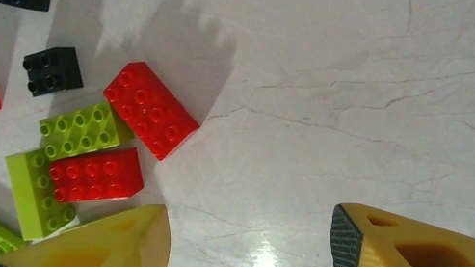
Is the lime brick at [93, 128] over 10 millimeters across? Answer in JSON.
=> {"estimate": true}
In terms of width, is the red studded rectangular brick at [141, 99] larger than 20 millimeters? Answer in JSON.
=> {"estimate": true}
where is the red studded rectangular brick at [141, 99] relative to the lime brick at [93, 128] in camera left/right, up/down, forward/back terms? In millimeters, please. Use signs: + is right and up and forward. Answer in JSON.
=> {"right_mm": 38, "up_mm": 21, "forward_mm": -16}
